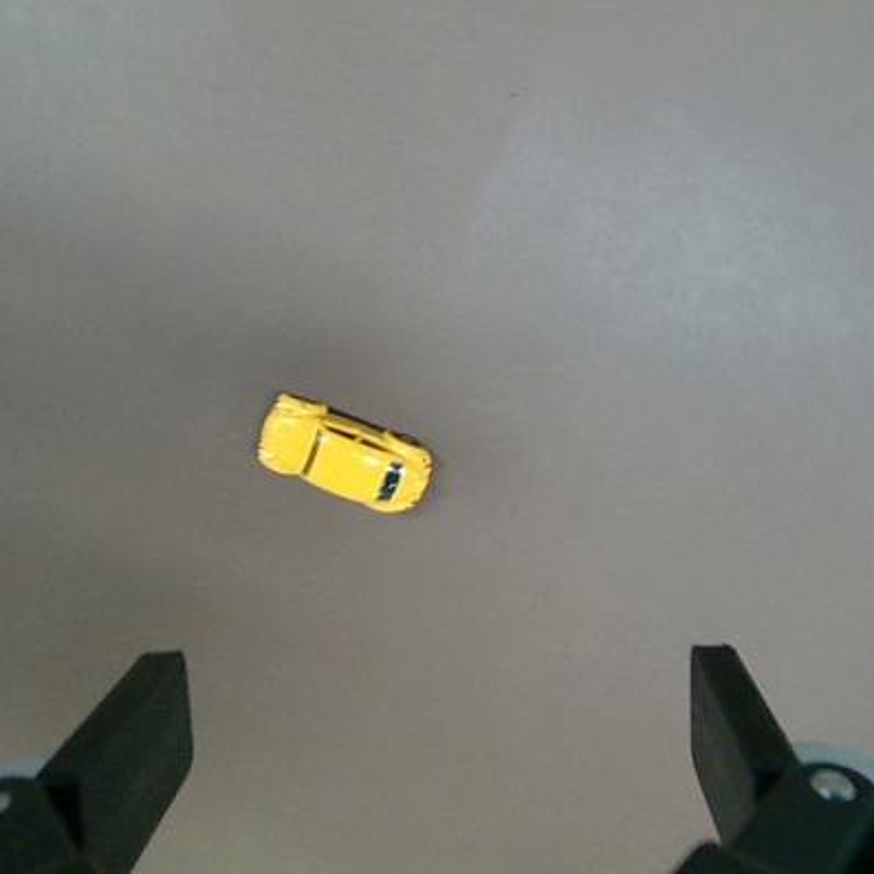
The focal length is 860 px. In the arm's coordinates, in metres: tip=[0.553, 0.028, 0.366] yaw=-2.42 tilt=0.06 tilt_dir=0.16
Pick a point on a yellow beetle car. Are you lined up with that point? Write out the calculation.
Yellow beetle car: at (368, 465)
Where the gripper would land: (506, 395)
Error right in the picture ≈ -0.081 m
Error up in the picture ≈ -0.036 m
Picture right, in the arm's axes = (cos(yaw), sin(yaw)) = (cos(-2.42), sin(-2.42)) = (-0.751, -0.661)
Picture up, in the arm's axes = (-sin(yaw), cos(yaw)) = (0.661, -0.751)
Move = error right × picture right + error up × picture up = -0.081 × (-0.751, -0.661) + (-0.036) × (0.661, -0.751) = (0.037, 0.081) m
Target = tip + move = (0.553, 0.028) + (0.037, 0.081) = (0.590, 0.109) m
Distance to move = √(0.037² + 0.081²) = 0.089 m
Lined up (within 0.02 m)? 0.089 ≥ 0.02, so no
